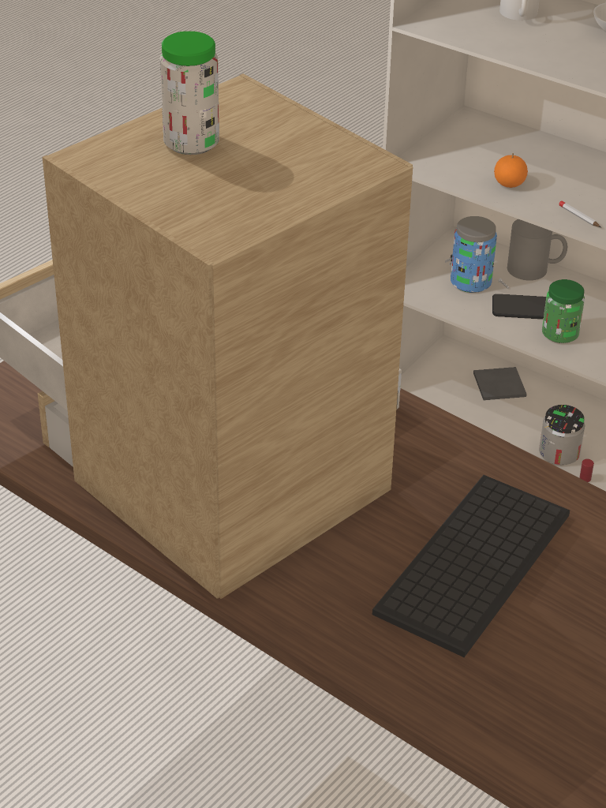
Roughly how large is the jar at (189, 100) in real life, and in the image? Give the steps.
True span ≈ 14.0 cm
Endpoints: (188, 31), (190, 154)
Span in the image = √((190 − 188)² + (154 − 31)²) = 123 px
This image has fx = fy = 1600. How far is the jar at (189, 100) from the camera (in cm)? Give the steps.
Depth = focal length × true span / span in the image = 1600 × 14.0 / 123 = 182.1 cm
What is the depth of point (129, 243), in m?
1.80
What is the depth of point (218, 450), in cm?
186.2
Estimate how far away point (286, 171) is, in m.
1.85
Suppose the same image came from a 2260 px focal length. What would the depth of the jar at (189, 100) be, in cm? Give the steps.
Depth = focal length × true span / span in the image = 2260 × 14.0 / 123 = 257.2 cm
